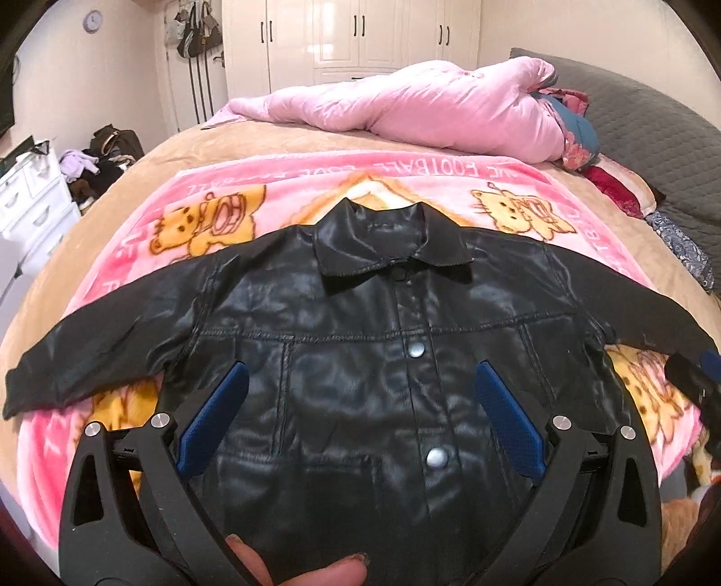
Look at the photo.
Which has the larger depth value, the spot at pixel (x=412, y=347) or the spot at pixel (x=363, y=121)? Tell me briefly.
The spot at pixel (x=363, y=121) is the farther one.
Estimate the camera's range to the spot at pixel (x=208, y=154). Tell me briefly.
About 0.749 meters from the camera.
Compare the depth of the spot at pixel (x=315, y=337) and the spot at pixel (x=339, y=269); which is closer to the camera? Tell me briefly.
Should be the spot at pixel (x=315, y=337).
Camera distance of the spot at pixel (x=487, y=487)? Tell me briefly.
0.149 meters.
Please report the distance between the lens and the spot at pixel (x=583, y=285). Tell me briefly.
0.287 meters or so.
Straight-line distance, the spot at pixel (x=339, y=269) to the spot at pixel (x=315, y=337)? Tell me briefly.
I get 0.083 meters.
